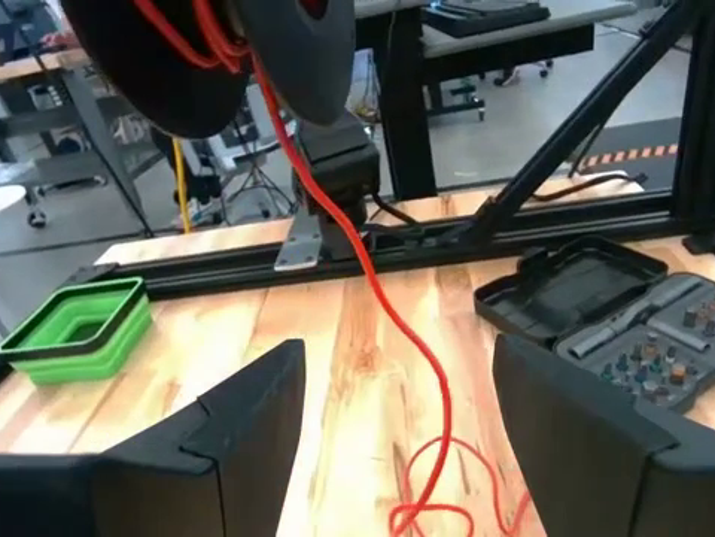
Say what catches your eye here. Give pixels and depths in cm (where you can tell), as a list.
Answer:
- reel (218, 60): 10.8 cm
- cord (388, 305)

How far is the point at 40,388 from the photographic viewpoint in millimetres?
479

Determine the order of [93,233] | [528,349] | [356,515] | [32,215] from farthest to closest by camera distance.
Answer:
1. [32,215]
2. [93,233]
3. [356,515]
4. [528,349]

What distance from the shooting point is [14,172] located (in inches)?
109.99

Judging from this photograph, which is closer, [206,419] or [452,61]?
[206,419]

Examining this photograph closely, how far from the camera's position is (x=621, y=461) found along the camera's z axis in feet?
0.206

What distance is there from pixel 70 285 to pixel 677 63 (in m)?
4.386

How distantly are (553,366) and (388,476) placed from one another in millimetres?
265

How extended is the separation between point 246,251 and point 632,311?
433 millimetres

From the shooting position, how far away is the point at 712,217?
469 mm

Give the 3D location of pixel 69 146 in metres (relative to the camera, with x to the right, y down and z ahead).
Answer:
(-1.979, -0.833, 3.315)

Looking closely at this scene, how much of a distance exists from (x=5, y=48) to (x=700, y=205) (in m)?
3.477

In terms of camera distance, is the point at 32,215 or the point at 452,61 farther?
the point at 32,215

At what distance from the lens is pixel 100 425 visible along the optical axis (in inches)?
16.46

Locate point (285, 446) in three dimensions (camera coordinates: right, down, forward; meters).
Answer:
(-0.013, 0.031, 0.085)

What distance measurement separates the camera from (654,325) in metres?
0.361

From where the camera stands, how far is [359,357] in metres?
0.427

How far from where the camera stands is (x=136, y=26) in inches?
3.81
